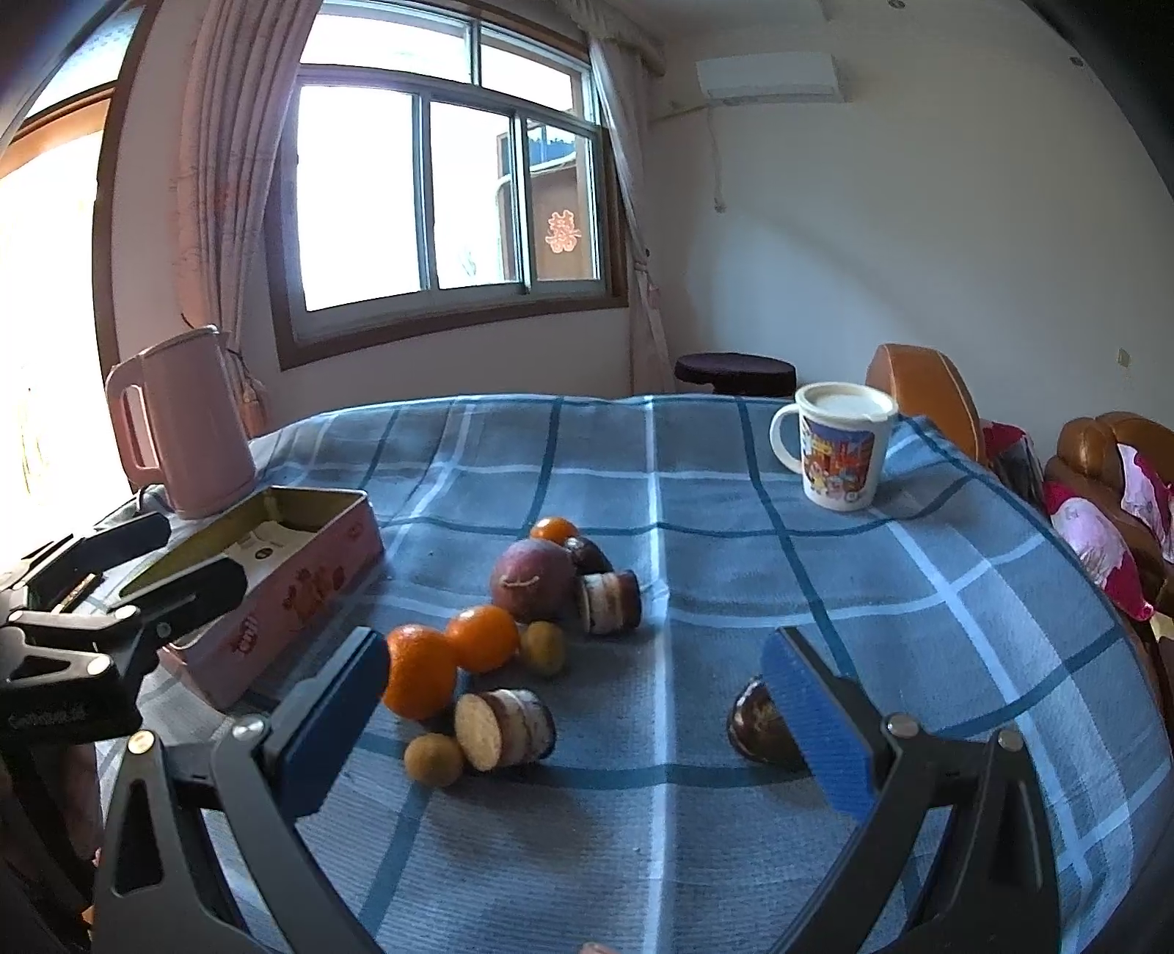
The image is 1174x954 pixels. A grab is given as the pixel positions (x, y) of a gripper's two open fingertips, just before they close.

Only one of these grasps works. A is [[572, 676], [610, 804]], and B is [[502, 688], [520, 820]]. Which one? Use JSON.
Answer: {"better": "B", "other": "misses"}

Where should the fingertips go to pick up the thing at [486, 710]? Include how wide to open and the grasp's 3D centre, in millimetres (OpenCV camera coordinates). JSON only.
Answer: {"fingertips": [[395, 762], [573, 736]], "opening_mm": 80, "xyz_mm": [-39, 108, 169]}

